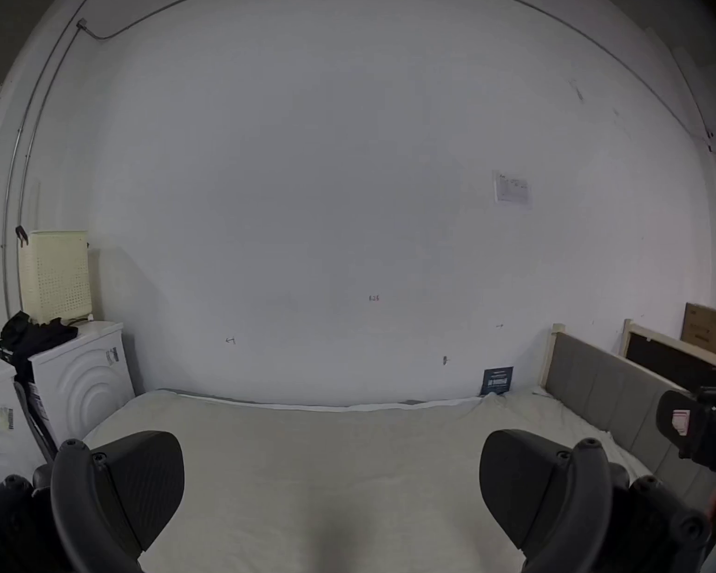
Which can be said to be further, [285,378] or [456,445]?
[285,378]

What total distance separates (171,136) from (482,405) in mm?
1981

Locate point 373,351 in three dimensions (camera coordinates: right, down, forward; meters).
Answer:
(0.069, 0.283, 1.130)

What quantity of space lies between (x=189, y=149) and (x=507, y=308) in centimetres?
170.4

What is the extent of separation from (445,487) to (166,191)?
1.639 meters

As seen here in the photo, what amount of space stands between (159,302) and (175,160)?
720mm

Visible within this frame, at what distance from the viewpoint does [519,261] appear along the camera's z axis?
1129mm

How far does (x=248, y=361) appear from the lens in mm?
1107

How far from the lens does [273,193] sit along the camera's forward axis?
1.045 meters

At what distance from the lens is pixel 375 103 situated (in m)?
1.022

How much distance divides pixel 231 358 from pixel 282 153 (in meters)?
0.956

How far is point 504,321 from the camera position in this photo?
45.38 inches

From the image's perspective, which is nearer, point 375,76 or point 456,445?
point 456,445

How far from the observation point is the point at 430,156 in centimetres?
106.2

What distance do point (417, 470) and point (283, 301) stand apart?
0.829 m

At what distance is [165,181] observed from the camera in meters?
1.003

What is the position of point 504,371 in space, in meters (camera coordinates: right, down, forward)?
(0.754, 0.416, 1.175)

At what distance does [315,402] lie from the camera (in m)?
1.136

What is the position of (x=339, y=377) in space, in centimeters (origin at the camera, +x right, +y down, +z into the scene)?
(-7.7, 40.7, 113.2)

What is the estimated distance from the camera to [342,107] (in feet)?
3.333

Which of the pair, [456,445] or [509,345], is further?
[509,345]
